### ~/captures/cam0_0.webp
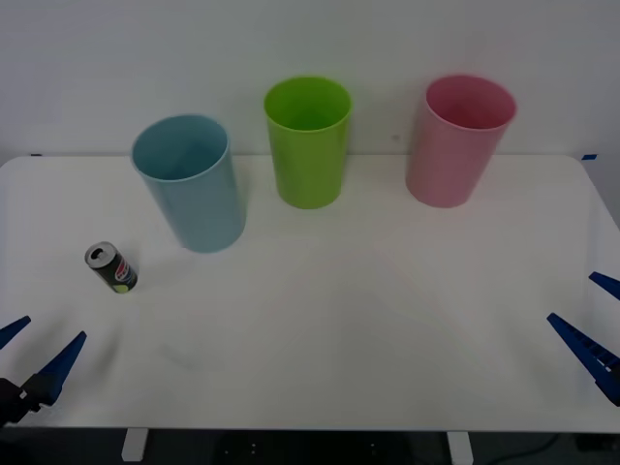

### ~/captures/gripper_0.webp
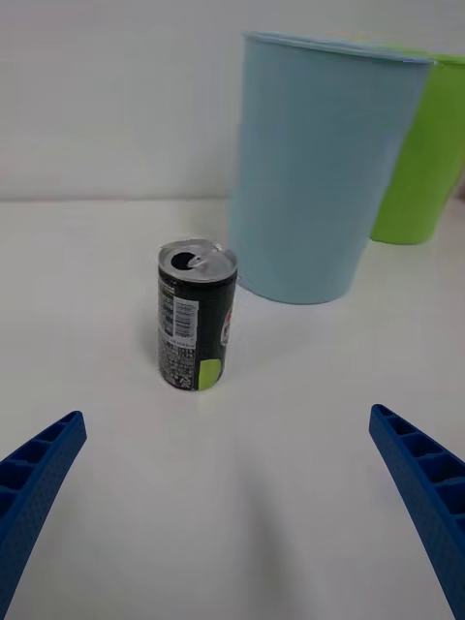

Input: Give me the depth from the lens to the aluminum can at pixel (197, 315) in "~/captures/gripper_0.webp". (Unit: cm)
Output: About 24.7 centimetres.
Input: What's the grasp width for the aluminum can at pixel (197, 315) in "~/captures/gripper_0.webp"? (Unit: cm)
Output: About 5.1 centimetres.
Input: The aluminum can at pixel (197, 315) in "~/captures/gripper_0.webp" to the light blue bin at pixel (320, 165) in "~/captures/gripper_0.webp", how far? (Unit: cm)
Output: About 17.0 centimetres.
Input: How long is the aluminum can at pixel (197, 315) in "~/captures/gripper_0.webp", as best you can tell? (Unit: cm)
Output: About 11.3 centimetres.
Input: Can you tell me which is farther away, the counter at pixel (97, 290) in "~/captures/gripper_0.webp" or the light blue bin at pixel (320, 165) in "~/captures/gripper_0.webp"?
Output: The counter.
